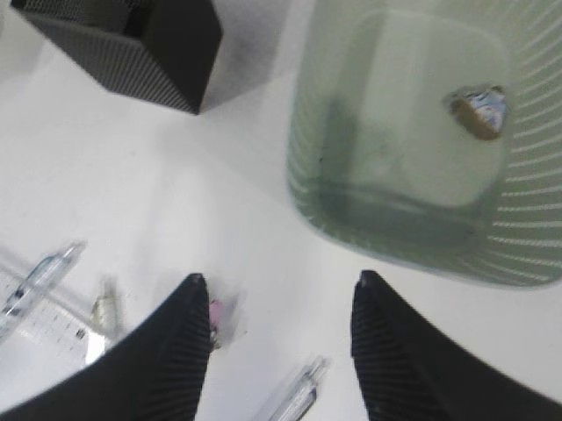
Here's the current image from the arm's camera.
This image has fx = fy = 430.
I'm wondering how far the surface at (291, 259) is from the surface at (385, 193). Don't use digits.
Eight centimetres.
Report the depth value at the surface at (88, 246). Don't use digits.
Thirty centimetres.
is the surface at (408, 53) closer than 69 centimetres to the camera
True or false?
True.
